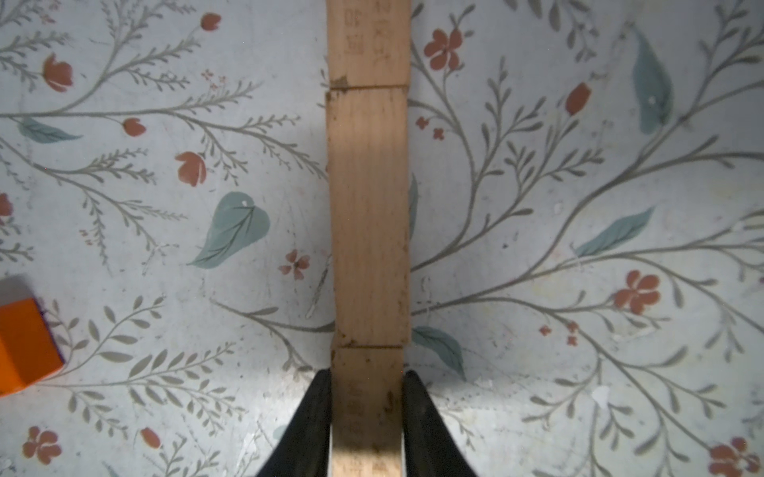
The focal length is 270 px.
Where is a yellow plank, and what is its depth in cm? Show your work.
Pixel: (367, 25)
Edges: (328, 44), (409, 44)
Size in the image = 409 − 328 = 81 px
Physical size ≈ 2.4 cm
Distance = focal length × physical size / size in the image = 270 × 2.4 / 81 = 8.0 cm
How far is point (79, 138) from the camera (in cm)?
9.9
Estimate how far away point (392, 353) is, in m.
0.088
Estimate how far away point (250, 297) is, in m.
0.103
